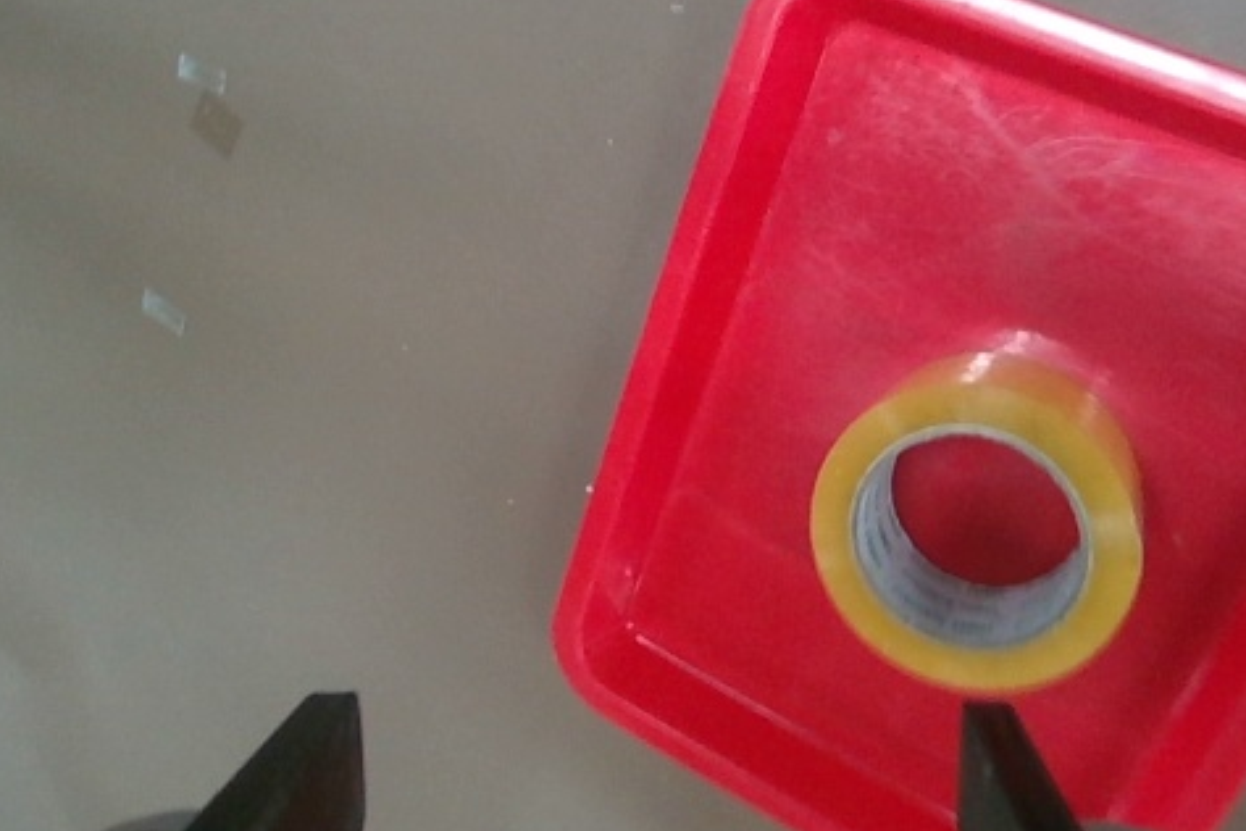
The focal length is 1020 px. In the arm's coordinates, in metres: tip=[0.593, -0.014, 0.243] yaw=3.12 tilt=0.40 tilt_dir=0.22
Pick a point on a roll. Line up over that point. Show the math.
Roll: at (979, 540)
Where the gripper would land: (923, 415)
Offset right in the picture ≈ 0.014 m
Offset up in the picture ≈ -0.063 m
Picture right, in the arm's axes = (cos(yaw), sin(yaw)) = (cos(3.12), sin(3.12)) = (-1.000, 0.022)
Picture up, in the arm's axes = (-sin(yaw), cos(yaw)) = (-0.022, -1.000)
Move = offset right × picture right + offset up × picture up = 0.014 × (-1.000, 0.022) + (-0.063) × (-0.022, -1.000) = (-0.013, 0.063) m
New position = tip + move = (0.593, -0.014) + (-0.013, 0.063) = (0.580, 0.049) m
Length of the move = √((-0.013)² + 0.063²) = 0.064 m
Already lined up (within 0.02 m)? 0.064 ≥ 0.02, so no
